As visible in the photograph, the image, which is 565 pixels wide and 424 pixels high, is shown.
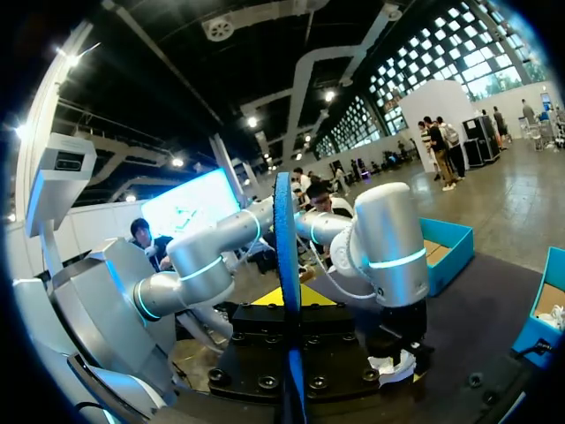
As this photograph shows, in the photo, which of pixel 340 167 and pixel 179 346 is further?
pixel 340 167

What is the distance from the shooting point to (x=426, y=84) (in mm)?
3162

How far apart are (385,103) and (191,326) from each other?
8.141 meters

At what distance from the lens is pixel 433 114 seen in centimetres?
359.9

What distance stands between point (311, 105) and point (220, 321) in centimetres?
688.4

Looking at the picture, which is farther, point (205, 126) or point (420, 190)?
point (205, 126)

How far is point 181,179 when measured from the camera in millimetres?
5433

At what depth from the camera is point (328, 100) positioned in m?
5.777

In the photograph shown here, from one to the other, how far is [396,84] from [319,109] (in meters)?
3.198

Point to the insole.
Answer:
(284,230)

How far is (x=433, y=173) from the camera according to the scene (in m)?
4.588

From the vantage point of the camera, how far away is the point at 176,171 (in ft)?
17.175

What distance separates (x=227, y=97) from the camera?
413.8 centimetres

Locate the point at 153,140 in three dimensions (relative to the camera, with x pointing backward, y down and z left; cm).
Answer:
(-387.4, -220.6, 410.3)

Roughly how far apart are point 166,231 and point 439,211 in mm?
4007

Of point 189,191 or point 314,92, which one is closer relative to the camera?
point 189,191

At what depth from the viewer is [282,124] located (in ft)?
20.706

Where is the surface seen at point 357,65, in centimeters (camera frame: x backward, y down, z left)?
(-439.1, -502.7, -205.9)
